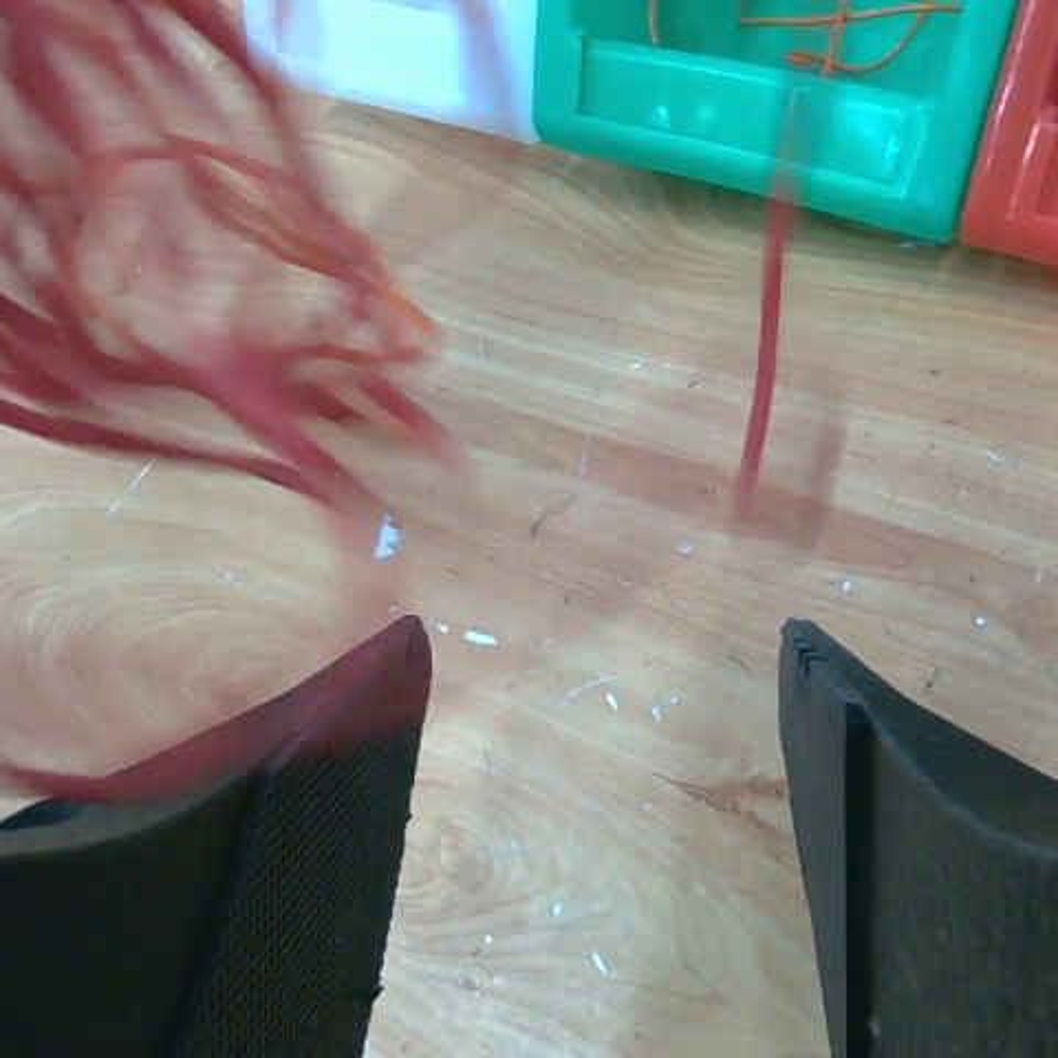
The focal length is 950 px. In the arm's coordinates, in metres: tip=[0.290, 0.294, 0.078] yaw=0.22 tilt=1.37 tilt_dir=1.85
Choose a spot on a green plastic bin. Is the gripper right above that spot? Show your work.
Green plastic bin: at (668, 109)
Spot straight below the gripper: (695, 756)
Error right in the picture ≈ 0.005 m (measured in the arm's xy plane; from this camera angle, the point appears left of the landing spot)
Error up in the picture ≈ 0.152 m
Picture right, in the arm's axes = (cos(yaw), sin(yaw)) = (cos(0.22), sin(0.22)) = (0.976, 0.218)
Picture up, in the arm's axes = (-sin(yaw), cos(yaw)) = (-0.218, 0.976)
Move = error right × picture right + error up × picture up = 0.005 × (0.976, 0.218) + 0.152 × (-0.218, 0.976) = (-0.028, 0.149) m
Target = tip + move = (0.290, 0.294) + (-0.028, 0.149) = (0.262, 0.443) m
Distance to move = √((-0.028)² + 0.149²) = 0.152 m
Lined up (within 0.02 m)? 0.152 ≥ 0.02, so no
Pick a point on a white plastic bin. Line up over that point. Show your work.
White plastic bin: at (375, 54)
Spot straight below the gripper: (695, 756)
Error right in the picture ≈ -0.085 m
Error up in the picture ≈ 0.207 m
Picture right, in the arm's axes = (cos(yaw), sin(yaw)) = (cos(0.22), sin(0.22)) = (0.976, 0.218)
Picture up, in the arm's axes = (-sin(yaw), cos(yaw)) = (-0.218, 0.976)
Move = error right × picture right + error up × picture up = -0.085 × (0.976, 0.218) + 0.207 × (-0.218, 0.976) = (-0.128, 0.184) m
Target = tip + move = (0.290, 0.294) + (-0.128, 0.184) = (0.162, 0.478) m
Distance to move = √((-0.128)² + 0.184²) = 0.224 m
Lined up before the move (within 0.02 m)? 0.224 ≥ 0.02, so no
